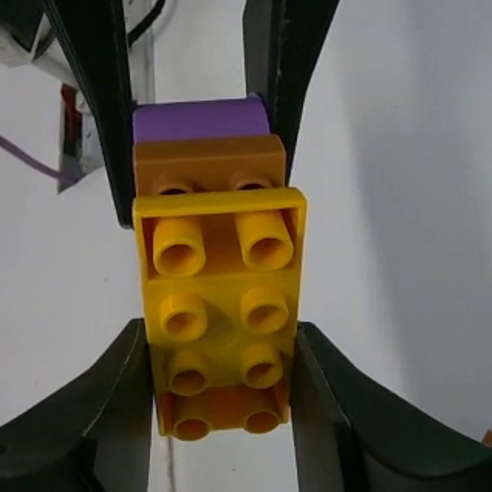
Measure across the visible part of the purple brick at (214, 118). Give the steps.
True size ≈ 3.1 cm
Opposite edges: (133, 125), (267, 114)
Size in the image = sqrt((267 - 133)^2 + (125 - 114)^2) = 134 px
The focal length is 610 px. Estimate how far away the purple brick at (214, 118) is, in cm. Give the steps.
Distance from the camera = focal length * true size / size in the image = 610 * 3.1 / 134 = 14.1 cm
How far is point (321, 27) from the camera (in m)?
0.14
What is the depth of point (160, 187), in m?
0.12
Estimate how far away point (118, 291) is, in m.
0.47
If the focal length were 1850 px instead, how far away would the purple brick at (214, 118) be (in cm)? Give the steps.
Distance from the camera = focal length * true size / size in the image = 1850 * 3.1 / 134 = 42.8 cm
